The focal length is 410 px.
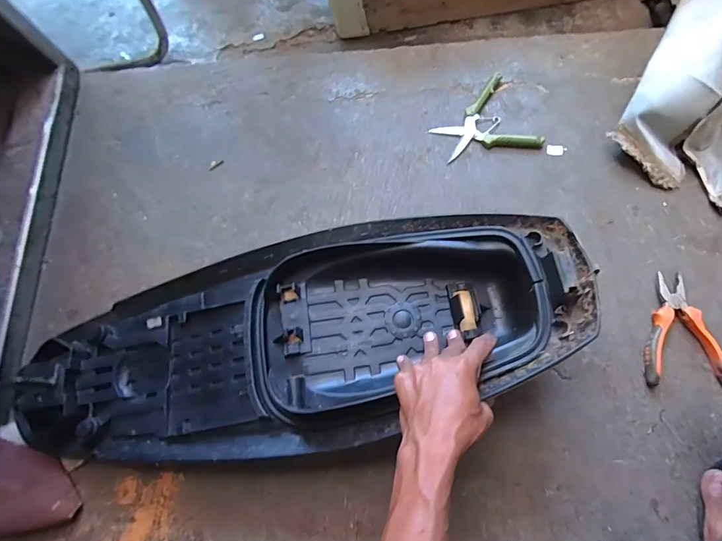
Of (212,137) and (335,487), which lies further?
(212,137)

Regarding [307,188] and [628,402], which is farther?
[307,188]

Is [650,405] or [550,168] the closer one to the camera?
[650,405]

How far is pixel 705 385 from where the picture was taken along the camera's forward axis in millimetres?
501

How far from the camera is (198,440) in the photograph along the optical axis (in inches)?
20.80

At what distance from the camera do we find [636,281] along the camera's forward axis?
55.7 cm

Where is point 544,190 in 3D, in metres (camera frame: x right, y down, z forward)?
(0.291, -0.127, 0.624)

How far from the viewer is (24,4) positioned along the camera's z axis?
44.84 inches

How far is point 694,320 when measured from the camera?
1.680 feet

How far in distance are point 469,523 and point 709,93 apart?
0.66 meters

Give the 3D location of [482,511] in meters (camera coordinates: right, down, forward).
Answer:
(0.154, 0.302, 0.505)

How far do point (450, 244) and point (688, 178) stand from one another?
1.385 feet

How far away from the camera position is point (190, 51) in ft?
3.26

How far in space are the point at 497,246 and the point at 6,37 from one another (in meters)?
0.85

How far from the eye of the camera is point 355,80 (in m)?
0.74

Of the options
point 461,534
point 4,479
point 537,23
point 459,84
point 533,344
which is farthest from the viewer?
point 537,23

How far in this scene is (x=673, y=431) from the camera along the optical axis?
0.49m

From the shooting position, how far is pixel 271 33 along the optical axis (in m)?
0.99

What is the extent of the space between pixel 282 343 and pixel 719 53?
70.0 cm

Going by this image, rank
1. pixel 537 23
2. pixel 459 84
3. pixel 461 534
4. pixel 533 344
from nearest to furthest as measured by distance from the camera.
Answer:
pixel 533 344
pixel 461 534
pixel 459 84
pixel 537 23

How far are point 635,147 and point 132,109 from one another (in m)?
0.83

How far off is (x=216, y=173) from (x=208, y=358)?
0.32 meters

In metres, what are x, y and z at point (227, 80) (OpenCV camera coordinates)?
(-0.236, -0.344, 0.787)
